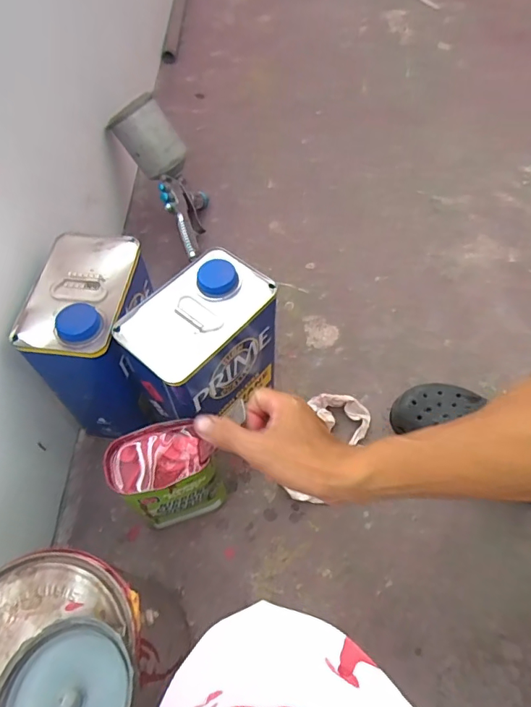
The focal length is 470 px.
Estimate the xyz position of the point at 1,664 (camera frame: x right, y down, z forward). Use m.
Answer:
(-0.213, 0.250, 0.380)

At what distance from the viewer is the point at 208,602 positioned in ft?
1.932

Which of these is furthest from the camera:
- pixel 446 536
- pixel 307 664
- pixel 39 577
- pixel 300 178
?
pixel 300 178

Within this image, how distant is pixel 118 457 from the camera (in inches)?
19.91

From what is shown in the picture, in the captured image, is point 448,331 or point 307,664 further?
point 448,331

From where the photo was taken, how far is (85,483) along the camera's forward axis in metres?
0.659

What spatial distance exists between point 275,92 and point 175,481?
3.411ft

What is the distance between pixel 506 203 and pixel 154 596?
3.082 ft

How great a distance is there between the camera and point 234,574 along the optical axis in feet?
1.975

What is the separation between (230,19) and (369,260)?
100.6 centimetres

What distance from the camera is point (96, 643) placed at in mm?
372

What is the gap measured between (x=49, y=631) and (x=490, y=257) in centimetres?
86.1

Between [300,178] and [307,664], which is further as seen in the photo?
[300,178]

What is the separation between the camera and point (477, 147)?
1.047 metres

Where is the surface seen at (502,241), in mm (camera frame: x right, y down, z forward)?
(449, -212, 894)

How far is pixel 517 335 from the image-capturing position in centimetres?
77.8

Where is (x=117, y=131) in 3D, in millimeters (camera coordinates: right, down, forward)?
(-253, -381, 808)

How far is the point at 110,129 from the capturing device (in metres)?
0.816

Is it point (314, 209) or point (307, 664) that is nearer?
point (307, 664)

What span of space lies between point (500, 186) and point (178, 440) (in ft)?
2.818

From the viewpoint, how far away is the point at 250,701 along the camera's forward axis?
6.45 inches

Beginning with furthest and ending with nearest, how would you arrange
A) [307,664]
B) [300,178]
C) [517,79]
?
[517,79] → [300,178] → [307,664]

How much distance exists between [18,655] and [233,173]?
897 millimetres
